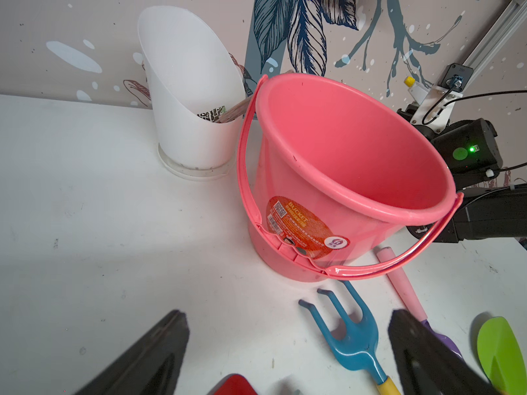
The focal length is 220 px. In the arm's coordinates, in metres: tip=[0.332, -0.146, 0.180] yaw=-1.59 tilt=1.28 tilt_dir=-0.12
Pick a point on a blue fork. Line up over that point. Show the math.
Blue fork: at (353, 350)
Where the gripper would land: (231, 380)
Gap right in the picture ~ 0.124 m
Gap up in the picture ~ 0.027 m
Picture right, in the arm's axes = (cos(yaw), sin(yaw)) = (cos(-1.59), sin(-1.59)) = (-0.019, -1.000)
Picture up, in the arm's axes = (-sin(yaw), cos(yaw)) = (1.000, -0.019)
Move = gap right * picture right + gap up * picture up = 0.124 * (-0.019, -1.000) + 0.027 * (1.000, -0.019) = (0.025, -0.125) m
Target = tip + move = (0.332, -0.146) + (0.025, -0.125) = (0.357, -0.271) m
Length of the move = sqrt(0.025**2 + (-0.125)**2) = 0.127 m
Lined up already (within 0.02 m)? 0.127 >= 0.02, so no
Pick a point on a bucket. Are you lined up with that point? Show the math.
Bucket: at (314, 202)
Where the gripper would land: (231, 380)
Gap right in the picture ~ 0.027 m
Gap up in the picture ~ 0.092 m
Picture right, in the arm's axes = (cos(yaw), sin(yaw)) = (cos(-1.59), sin(-1.59)) = (-0.019, -1.000)
Picture up, in the arm's axes = (-sin(yaw), cos(yaw)) = (1.000, -0.019)
Move = gap right * picture right + gap up * picture up = 0.027 * (-0.019, -1.000) + 0.092 * (1.000, -0.019) = (0.091, -0.029) m
Target = tip + move = (0.332, -0.146) + (0.091, -0.029) = (0.423, -0.175) m
Length of the move = sqrt(0.091**2 + (-0.029)**2) = 0.096 m
Lined up (within 0.02 m)? 0.096 >= 0.02, so no
